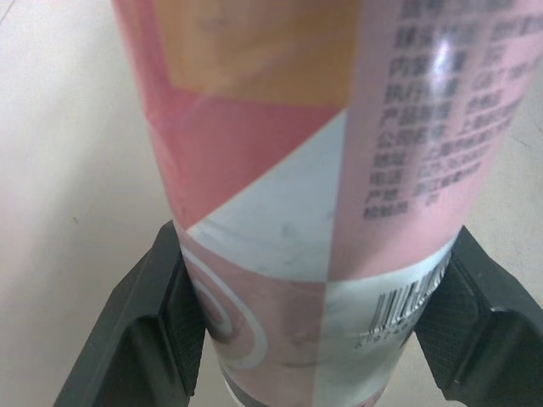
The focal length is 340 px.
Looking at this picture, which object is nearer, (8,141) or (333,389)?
(333,389)

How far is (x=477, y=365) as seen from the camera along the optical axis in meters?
0.060

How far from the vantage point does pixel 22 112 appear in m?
0.157

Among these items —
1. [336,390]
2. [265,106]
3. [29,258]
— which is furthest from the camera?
[29,258]

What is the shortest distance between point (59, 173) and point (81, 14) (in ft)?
0.312

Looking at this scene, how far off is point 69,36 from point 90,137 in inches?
2.61

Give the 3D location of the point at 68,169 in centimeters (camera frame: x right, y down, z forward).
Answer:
(-9.0, -1.5, 14.5)

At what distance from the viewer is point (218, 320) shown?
0.210 ft

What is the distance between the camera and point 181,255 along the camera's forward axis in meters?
0.066

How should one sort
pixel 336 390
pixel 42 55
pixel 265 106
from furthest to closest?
pixel 42 55 → pixel 336 390 → pixel 265 106

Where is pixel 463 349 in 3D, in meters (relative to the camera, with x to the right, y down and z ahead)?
(0.035, 0.027, 0.060)

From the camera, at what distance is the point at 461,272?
62 millimetres

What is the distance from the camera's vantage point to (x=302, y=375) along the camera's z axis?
2.45 inches

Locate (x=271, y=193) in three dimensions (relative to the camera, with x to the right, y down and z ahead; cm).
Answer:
(0.0, -0.1, 5.2)

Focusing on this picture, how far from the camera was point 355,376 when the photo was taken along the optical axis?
65 millimetres

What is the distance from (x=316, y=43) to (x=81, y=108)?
0.500 feet

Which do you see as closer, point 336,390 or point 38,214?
point 336,390

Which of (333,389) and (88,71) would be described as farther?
(88,71)

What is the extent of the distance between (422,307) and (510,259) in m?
0.078

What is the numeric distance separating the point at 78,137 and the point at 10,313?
0.077m

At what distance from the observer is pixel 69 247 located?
131mm

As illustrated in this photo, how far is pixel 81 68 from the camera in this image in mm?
165
